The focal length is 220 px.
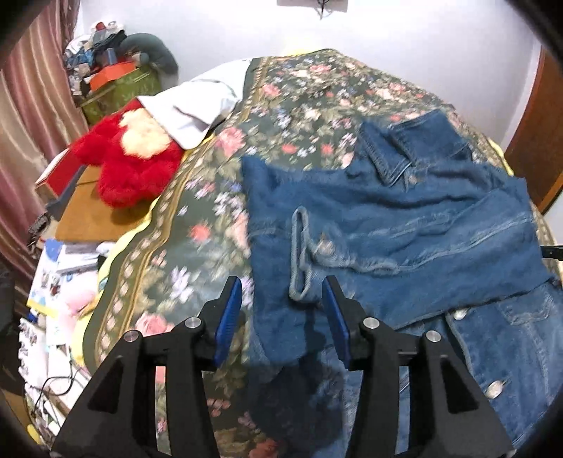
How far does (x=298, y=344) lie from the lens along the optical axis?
0.488 feet

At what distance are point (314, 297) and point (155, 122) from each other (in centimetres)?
40.9

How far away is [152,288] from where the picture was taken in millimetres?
156

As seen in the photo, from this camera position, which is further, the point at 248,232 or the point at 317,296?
the point at 248,232

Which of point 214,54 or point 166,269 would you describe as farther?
point 214,54

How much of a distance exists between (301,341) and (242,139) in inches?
10.84

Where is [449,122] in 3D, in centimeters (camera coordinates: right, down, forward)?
(27.8, -17.4, 25.0)

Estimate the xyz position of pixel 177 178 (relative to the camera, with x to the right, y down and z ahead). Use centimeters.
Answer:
(-13.6, -6.2, 25.1)

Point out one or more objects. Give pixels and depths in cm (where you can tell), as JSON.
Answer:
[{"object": "cluttered side table", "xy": [81, 211]}, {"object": "red plush toy", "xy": [134, 169], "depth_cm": 29.6}, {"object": "blue denim jacket", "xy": [404, 226], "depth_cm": 24.5}, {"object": "white pillow", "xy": [190, 109], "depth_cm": 38.8}, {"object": "dark floral bedspread", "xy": [197, 218], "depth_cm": 20.3}, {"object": "metal button", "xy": [321, 246], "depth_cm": 19.7}]

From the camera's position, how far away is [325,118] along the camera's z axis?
34.6 centimetres

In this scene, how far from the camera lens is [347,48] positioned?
97.7 centimetres

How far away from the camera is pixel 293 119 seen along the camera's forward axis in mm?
335

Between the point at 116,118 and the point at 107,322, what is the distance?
1.378ft

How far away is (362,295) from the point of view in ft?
0.595

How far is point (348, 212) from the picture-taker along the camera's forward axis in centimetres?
25.4

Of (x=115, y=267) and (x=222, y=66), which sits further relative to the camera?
(x=222, y=66)

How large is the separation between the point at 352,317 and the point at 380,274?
14.7 cm

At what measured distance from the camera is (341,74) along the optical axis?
1.595 feet
